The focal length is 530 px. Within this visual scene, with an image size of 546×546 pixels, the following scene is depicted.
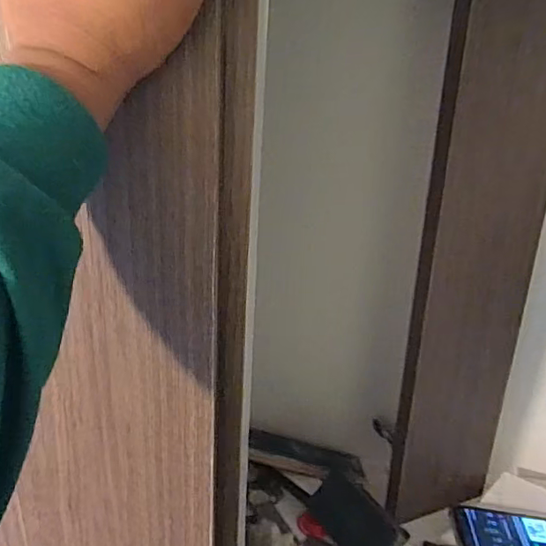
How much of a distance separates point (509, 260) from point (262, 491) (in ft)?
1.377

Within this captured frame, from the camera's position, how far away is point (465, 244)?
2.011 ft

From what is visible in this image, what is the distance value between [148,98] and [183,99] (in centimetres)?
1.9

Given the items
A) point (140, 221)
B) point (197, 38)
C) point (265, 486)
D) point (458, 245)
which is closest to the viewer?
point (197, 38)

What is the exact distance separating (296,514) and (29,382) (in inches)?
22.61

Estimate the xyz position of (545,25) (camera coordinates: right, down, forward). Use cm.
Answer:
(24.9, -22.9, 56.8)

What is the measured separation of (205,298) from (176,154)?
8.6 centimetres

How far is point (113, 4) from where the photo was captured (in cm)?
22.3

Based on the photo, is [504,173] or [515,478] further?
[515,478]

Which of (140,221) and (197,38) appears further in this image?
(140,221)

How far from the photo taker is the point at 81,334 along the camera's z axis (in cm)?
33.3

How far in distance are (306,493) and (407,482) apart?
12.9 centimetres

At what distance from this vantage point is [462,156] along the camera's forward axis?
572 millimetres

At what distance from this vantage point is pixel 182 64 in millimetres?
278

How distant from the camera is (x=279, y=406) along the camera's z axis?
806mm

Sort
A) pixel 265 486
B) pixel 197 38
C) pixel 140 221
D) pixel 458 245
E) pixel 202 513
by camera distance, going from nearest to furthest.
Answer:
1. pixel 197 38
2. pixel 140 221
3. pixel 202 513
4. pixel 458 245
5. pixel 265 486

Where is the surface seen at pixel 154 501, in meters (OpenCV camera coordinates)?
(-0.090, 0.174, 0.382)

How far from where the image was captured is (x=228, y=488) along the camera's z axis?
0.398 m

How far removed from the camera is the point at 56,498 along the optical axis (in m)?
0.385

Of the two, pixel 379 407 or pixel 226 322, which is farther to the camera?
pixel 379 407

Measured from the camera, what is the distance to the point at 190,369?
1.117 feet

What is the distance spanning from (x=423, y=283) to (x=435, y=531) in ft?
1.101

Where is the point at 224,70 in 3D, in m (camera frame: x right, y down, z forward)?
(-0.029, -0.108, 0.296)
